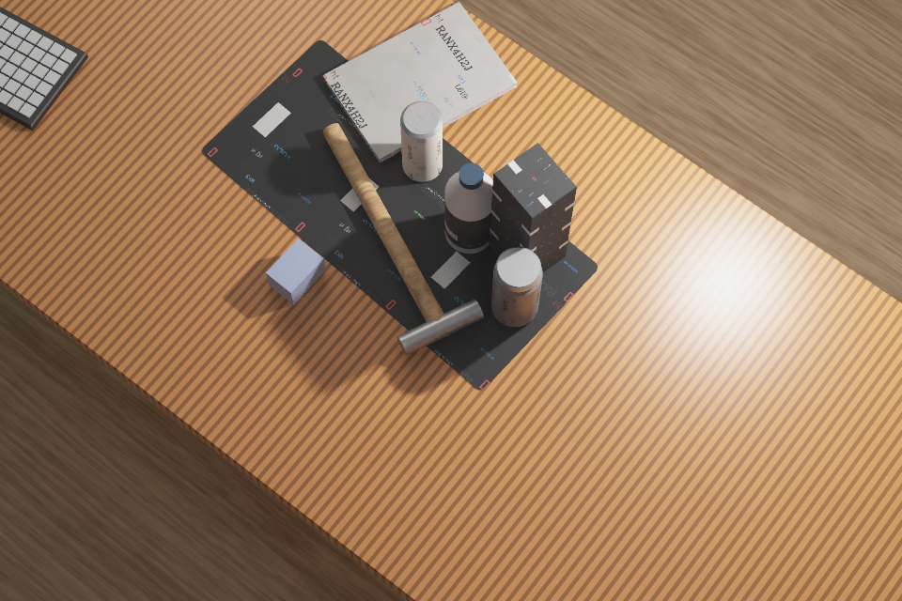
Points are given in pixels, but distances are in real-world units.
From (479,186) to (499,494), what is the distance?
1.243 feet

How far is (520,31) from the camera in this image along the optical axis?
122.87 inches

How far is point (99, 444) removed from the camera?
2.837m

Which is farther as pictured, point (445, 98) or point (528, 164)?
point (445, 98)

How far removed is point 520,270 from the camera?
6.933 feet

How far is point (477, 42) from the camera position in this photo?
2.366 m

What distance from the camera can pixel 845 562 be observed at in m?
2.119

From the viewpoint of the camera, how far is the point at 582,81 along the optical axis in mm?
3084

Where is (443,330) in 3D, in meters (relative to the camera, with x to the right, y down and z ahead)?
(-0.010, 0.037, 2.200)

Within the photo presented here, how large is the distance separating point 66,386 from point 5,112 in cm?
67.5

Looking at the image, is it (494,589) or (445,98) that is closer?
(494,589)

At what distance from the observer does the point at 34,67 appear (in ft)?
7.699

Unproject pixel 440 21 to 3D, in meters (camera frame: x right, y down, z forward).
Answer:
(-0.015, -0.380, 2.378)

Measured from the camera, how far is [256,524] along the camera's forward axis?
2789 millimetres

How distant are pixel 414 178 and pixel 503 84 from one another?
0.183 metres

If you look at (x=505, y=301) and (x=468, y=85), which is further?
(x=468, y=85)

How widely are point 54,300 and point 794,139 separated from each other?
1.396m
